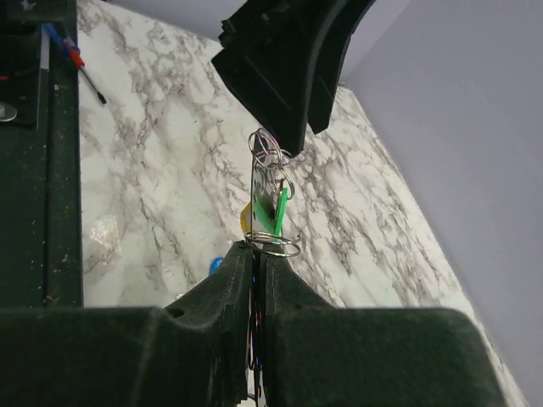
Taking depth into account, the surface at [488, 202] and the surface at [468, 351] are 78.3 cm apart.
The surface at [391, 190] and the surface at [468, 351] differ in depth, and the closer of them is the surface at [468, 351].
Looking through the camera, the surface at [83, 256] is about 34.2 cm away.
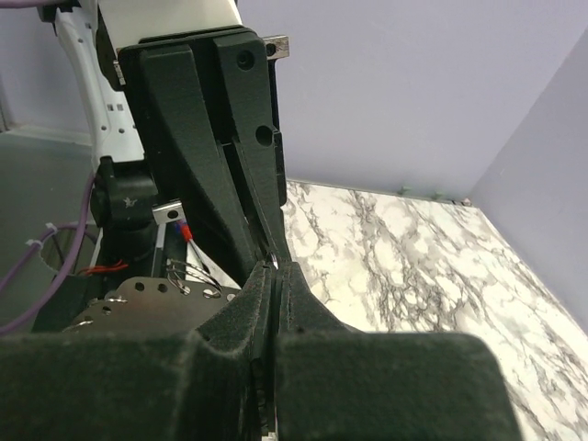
Taking depth into account, the surface at [475, 149] and the surface at [93, 66] are 80.6 cm apart.
The surface at [93, 66] and the surface at [572, 292] differ in depth, and the closer of them is the surface at [93, 66].
Looking through the camera, the surface at [128, 151] is about 41.2 cm away.
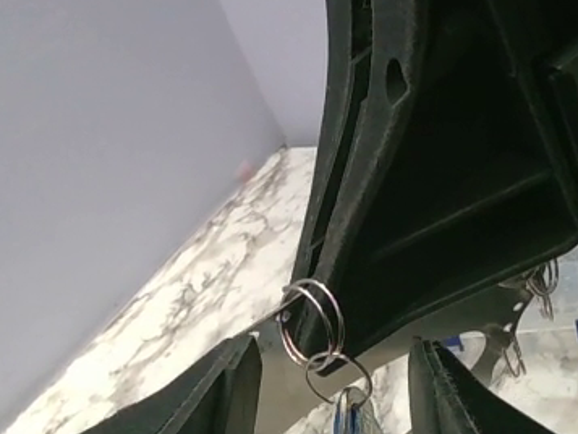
Taking depth into account, the surface at [259, 127] and the surface at [570, 143] are 90.9 cm apart.
The surface at [332, 81] and the surface at [259, 127] differ in depth, and the closer of them is the surface at [332, 81].
Looking through the camera, the surface at [350, 120] is about 15.7 cm away.
